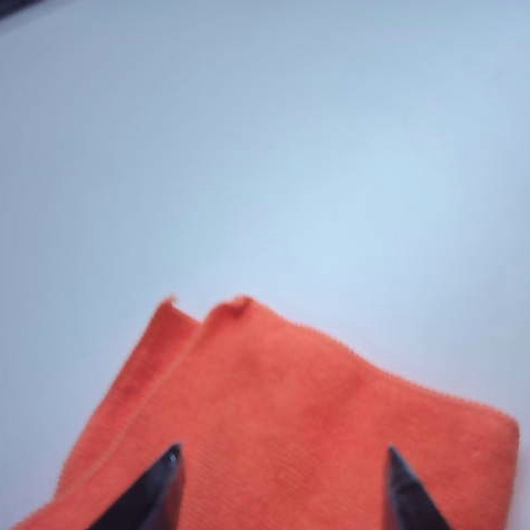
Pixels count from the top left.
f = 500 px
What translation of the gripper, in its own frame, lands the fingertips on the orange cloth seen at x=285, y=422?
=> Left: 1.1 cm, then down: 8.6 cm, then forward: 9.3 cm
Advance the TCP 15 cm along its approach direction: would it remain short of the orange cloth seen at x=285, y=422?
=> No
